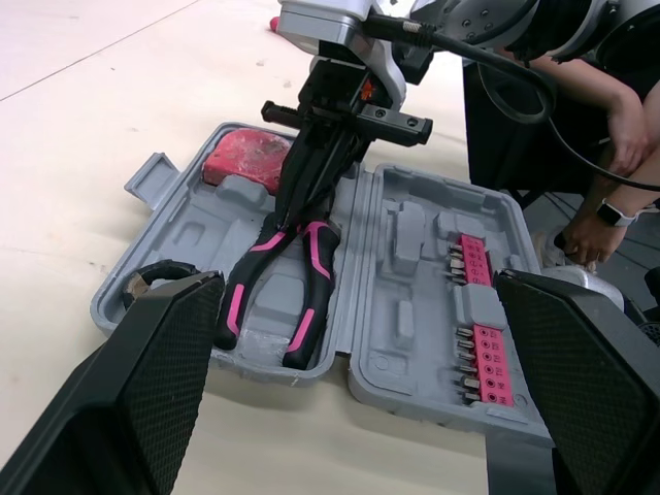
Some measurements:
Which is closer: the red tape measure at (242, 155), pixel (89, 241)?
1) the red tape measure at (242, 155)
2) pixel (89, 241)
2) pixel (89, 241)
how far away is pixel (524, 20) from the camera in this shot
1) 26 cm
2) 54 cm
3) 109 cm
4) 13 cm
1) 26 cm
Is pixel (436, 307) or pixel (425, 437) the nearer one?
1) pixel (436, 307)
2) pixel (425, 437)
2) pixel (425, 437)
Relative to the camera, is pixel (550, 258) nearer than pixel (39, 250)?
1) Yes
2) No
2) No
What is the depth value of pixel (586, 291)?
1) 8 cm
2) 15 cm
1) 8 cm
How far is it from pixel (524, 20) over to the red tape measure at (242, 155)?
1) 7 cm
2) 21 cm
3) 15 cm
4) 11 cm
2) 21 cm
